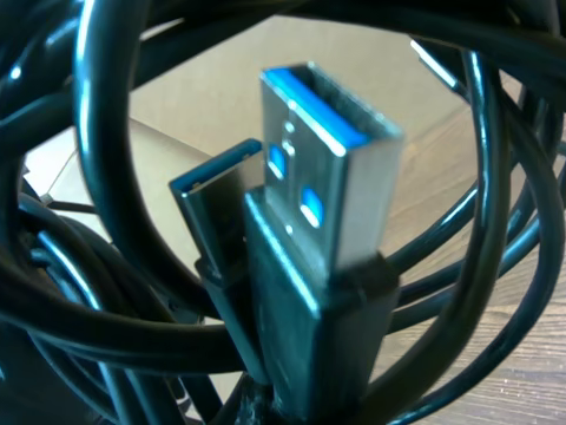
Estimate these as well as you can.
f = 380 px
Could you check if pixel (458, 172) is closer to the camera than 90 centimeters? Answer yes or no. yes
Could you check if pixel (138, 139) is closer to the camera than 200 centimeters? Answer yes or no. yes
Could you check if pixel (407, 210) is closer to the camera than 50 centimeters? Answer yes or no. no
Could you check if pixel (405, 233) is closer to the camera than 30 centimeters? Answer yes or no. no
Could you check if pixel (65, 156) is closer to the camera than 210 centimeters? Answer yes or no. yes
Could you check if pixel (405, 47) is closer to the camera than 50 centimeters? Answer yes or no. no
